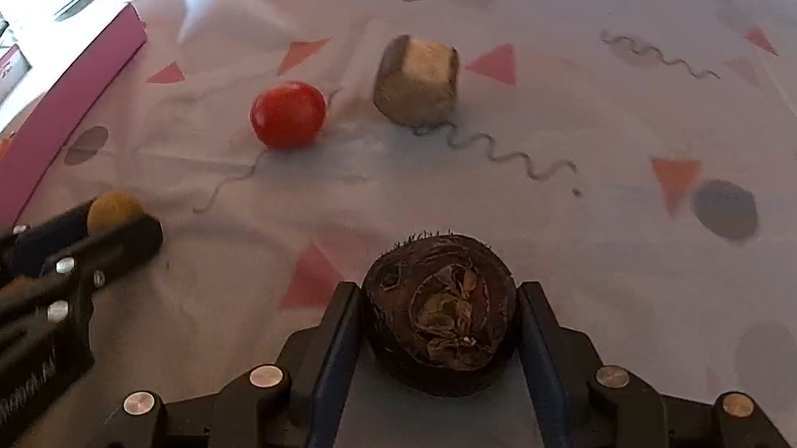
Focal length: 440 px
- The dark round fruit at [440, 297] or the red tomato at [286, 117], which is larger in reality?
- The dark round fruit.
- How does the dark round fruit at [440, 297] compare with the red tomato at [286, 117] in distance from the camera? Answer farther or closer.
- Closer.
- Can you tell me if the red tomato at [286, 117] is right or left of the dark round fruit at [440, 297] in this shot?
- Left.
